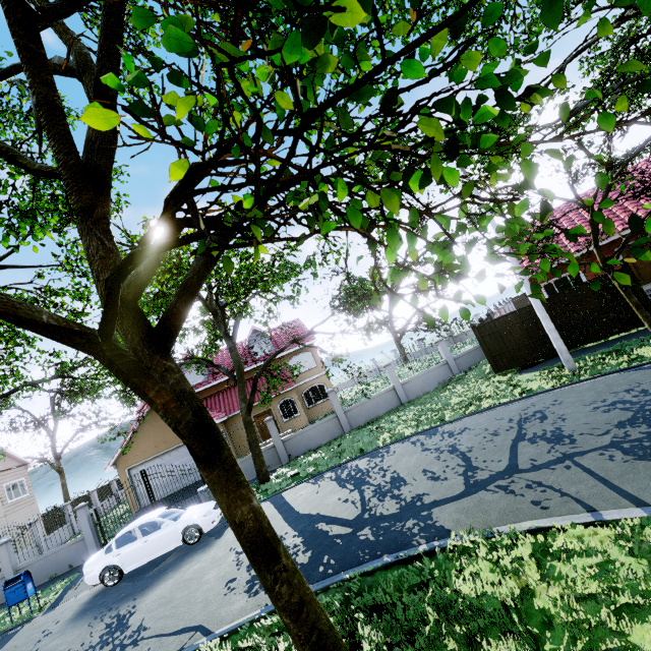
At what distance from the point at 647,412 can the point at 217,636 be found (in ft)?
31.8

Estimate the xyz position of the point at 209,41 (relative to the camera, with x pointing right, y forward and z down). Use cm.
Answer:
(-41, 115, -101)

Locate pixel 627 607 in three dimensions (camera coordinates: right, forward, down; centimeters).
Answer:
(317, 343, 297)

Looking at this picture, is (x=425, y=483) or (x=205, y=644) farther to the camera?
(x=425, y=483)

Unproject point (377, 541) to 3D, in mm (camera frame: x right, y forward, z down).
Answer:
(1078, 6695, 4446)

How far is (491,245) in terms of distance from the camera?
2.68 metres

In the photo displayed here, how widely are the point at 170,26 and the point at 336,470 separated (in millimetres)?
13266

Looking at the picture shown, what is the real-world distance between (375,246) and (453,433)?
10386 mm

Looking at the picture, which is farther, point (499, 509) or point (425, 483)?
point (425, 483)

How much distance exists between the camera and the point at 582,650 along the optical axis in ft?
10.3

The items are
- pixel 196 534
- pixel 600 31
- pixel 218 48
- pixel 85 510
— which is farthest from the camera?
pixel 85 510

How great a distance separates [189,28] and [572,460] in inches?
334

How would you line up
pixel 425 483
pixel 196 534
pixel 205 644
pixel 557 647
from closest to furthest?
pixel 557 647, pixel 205 644, pixel 425 483, pixel 196 534

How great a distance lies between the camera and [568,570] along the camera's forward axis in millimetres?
4184

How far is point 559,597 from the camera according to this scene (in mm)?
3871

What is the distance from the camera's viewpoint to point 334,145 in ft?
5.45

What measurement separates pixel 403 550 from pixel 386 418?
1072 cm

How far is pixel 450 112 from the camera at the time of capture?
124 centimetres

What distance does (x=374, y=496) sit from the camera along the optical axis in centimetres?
876

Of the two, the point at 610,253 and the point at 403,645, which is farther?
the point at 610,253

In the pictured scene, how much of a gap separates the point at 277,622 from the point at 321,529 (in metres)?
2.83

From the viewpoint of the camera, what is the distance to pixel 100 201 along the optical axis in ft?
13.7

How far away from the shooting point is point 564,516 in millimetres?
5172
